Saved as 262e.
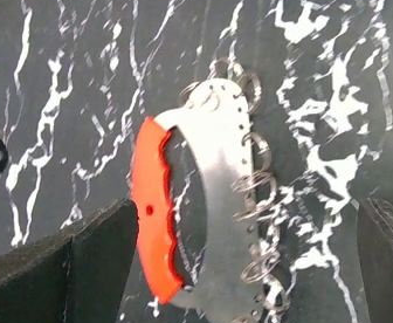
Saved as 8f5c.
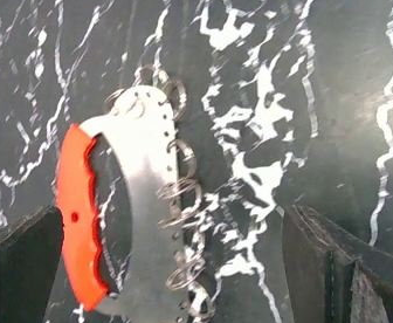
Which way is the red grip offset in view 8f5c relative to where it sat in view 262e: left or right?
Left.
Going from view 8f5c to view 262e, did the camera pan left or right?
Left.
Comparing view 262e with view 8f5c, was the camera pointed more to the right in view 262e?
No.
